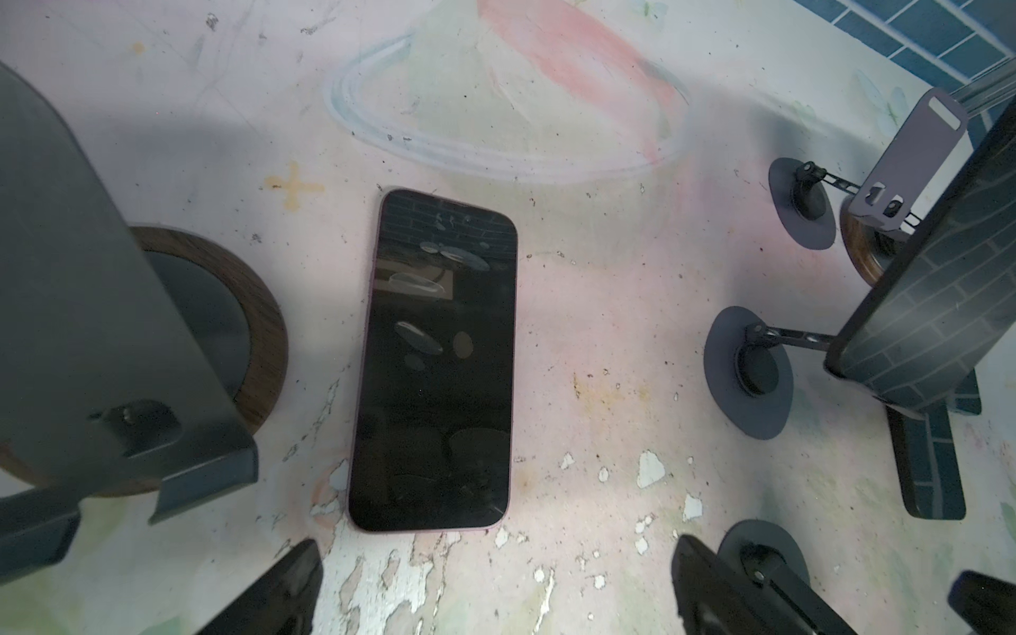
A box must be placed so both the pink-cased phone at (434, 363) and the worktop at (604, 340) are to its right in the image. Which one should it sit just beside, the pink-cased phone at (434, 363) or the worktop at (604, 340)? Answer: the pink-cased phone
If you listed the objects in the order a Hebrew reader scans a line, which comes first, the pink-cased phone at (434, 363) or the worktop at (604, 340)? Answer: the worktop
